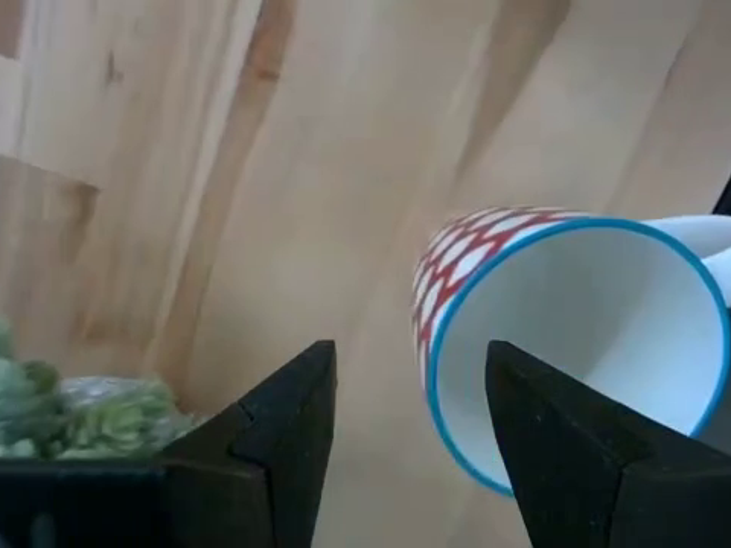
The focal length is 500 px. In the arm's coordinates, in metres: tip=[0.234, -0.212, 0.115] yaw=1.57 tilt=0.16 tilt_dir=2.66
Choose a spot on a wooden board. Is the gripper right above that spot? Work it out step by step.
Wooden board: at (229, 149)
Spot straight below the gripper: (375, 264)
Error right in the picture ≈ -0.064 m
Error up in the picture ≈ 0.052 m
Picture right, in the arm's axes = (cos(yaw), sin(yaw)) = (cos(1.57), sin(1.57)) = (0.001, 1.000)
Picture up, in the arm's axes = (-sin(yaw), cos(yaw)) = (-1.000, 0.001)
Move = error right × picture right + error up × picture up = -0.064 × (0.001, 1.000) + 0.052 × (-1.000, 0.001) = (-0.052, -0.064) m
Target = tip + move = (0.234, -0.212) + (-0.052, -0.064) = (0.182, -0.276) m
Distance to move = √((-0.052)² + (-0.064)²) = 0.082 m
Lined up (within 0.02 m)? 0.082 ≥ 0.02, so no
